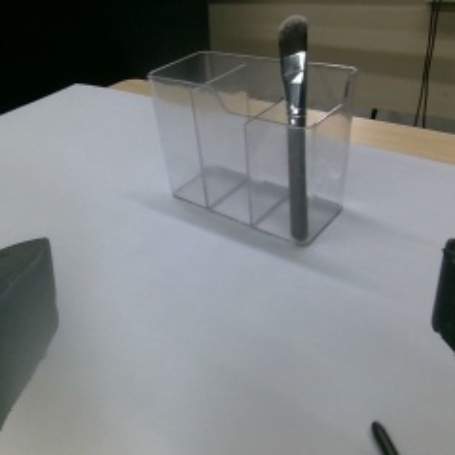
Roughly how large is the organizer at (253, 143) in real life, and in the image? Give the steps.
Actual size ≈ 13.2 cm
Edges: (161, 138), (348, 157)
Size in the image = √((348 - 161)² + (157 - 138)²) = 188 px
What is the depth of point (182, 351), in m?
0.216
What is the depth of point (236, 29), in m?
1.557
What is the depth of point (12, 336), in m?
0.067
